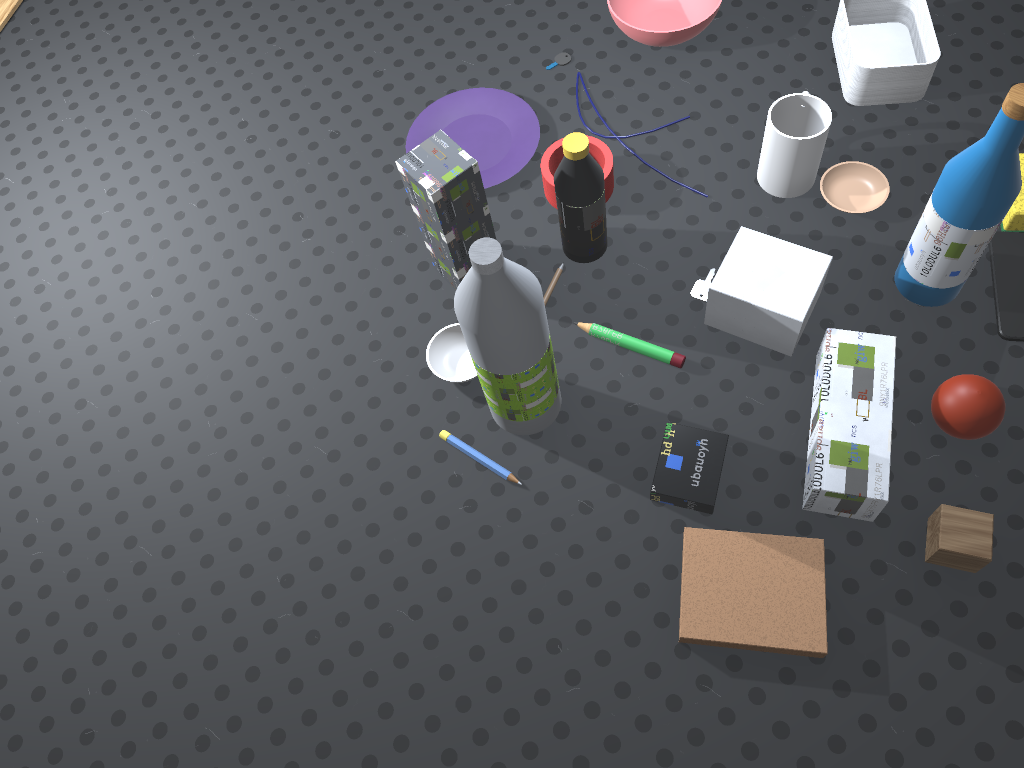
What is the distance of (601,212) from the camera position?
1042mm

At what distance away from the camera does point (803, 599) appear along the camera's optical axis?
86.0 centimetres

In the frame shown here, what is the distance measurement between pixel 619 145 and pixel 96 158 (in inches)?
32.11

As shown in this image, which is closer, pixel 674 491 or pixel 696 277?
pixel 674 491

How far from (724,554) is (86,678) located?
0.719 m

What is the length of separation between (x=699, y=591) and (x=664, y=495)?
0.110 meters

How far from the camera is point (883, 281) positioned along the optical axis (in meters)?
1.045

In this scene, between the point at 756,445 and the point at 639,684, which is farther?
the point at 756,445

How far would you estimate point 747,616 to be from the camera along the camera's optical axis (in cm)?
85.9

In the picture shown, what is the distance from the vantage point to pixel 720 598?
0.871m

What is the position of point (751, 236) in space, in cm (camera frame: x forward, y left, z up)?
(100.4, -28.5, 17.5)

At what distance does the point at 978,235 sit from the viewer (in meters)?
0.896

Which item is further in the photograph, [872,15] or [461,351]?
[872,15]

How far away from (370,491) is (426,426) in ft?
0.339

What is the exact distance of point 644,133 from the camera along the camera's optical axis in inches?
47.31

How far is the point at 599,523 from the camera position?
951 mm

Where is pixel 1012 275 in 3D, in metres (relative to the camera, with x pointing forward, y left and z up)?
(1.016, -0.602, 0.130)
